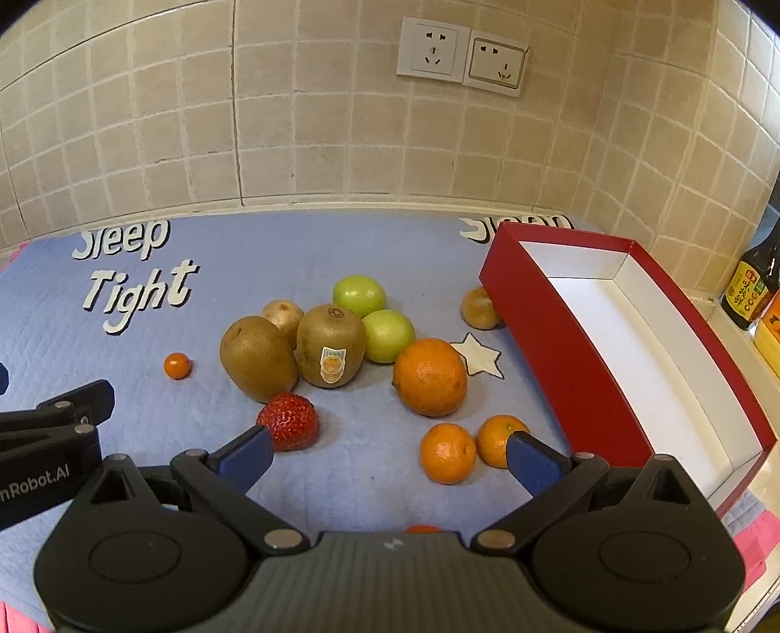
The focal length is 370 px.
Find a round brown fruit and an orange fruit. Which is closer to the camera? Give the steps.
Round brown fruit: at (282, 313), depth ~ 29.3 cm
Orange fruit: at (429, 372), depth ~ 25.0 cm
Compare the depths: 25.0 < 29.3
Closer: orange fruit
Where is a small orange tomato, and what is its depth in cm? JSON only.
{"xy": [177, 363], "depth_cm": 26.5}
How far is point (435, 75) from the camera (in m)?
0.364
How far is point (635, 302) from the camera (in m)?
0.375
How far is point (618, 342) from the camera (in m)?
0.334
